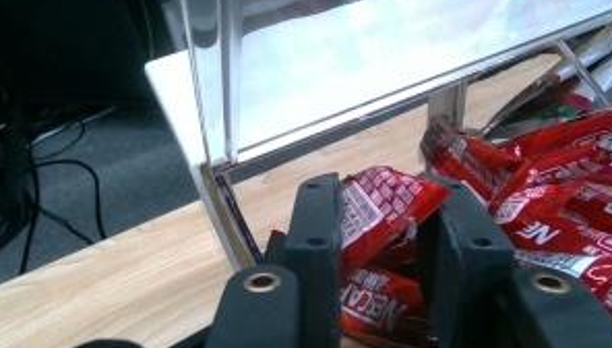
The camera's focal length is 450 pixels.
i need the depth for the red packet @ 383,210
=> 9.1 centimeters.
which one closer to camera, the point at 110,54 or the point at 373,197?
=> The point at 373,197.
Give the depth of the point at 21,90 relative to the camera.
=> 171.2 centimeters.
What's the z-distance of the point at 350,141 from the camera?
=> 51.0 centimeters.
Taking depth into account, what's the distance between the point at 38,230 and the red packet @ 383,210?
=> 152.5 centimeters.
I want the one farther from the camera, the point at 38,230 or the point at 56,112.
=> The point at 56,112.
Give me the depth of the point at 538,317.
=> 6.0 centimeters.
